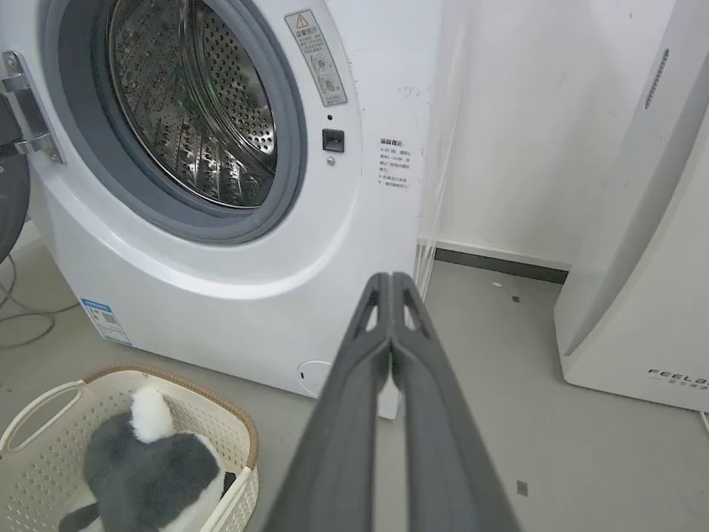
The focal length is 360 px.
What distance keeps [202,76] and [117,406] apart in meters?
0.59

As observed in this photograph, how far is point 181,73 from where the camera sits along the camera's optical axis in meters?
0.65

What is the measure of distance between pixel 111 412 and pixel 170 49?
0.58 m

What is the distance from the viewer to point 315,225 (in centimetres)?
44.3

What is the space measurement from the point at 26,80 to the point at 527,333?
949 mm

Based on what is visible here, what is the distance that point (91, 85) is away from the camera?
485 millimetres

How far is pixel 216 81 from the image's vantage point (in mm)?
698

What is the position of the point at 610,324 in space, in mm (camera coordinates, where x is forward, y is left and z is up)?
(552, -413, -95)

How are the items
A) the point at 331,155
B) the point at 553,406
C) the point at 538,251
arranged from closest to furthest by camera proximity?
the point at 331,155, the point at 553,406, the point at 538,251

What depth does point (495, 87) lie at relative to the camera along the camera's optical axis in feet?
2.42

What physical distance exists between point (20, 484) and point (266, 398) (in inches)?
13.34

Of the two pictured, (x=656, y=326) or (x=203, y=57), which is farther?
(x=203, y=57)

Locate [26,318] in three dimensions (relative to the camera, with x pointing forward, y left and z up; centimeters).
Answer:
(87.0, 75.4, -12.0)

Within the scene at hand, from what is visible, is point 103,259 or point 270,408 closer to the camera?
point 103,259

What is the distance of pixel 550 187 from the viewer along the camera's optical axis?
807 mm

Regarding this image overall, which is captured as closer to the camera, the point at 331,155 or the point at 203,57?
the point at 331,155

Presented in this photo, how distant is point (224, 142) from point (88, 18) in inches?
11.00

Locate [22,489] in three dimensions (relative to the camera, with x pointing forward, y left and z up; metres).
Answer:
(0.474, 0.425, -0.286)

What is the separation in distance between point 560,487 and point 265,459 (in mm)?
470

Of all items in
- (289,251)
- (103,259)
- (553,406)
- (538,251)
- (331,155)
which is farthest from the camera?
(538,251)

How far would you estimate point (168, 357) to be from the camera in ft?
2.39

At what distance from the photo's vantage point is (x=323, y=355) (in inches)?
21.95

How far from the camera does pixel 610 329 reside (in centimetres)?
55.7
